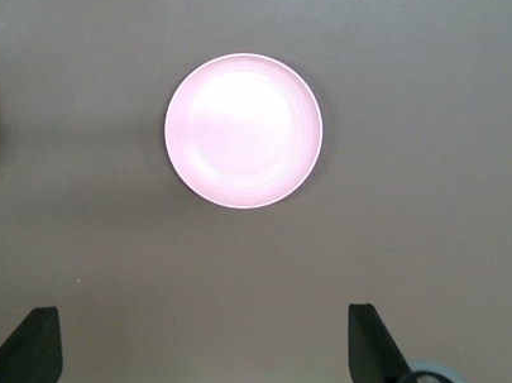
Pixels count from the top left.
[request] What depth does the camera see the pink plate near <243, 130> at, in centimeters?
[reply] 62.6 cm.
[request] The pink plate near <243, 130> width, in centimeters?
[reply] 19.8 cm.
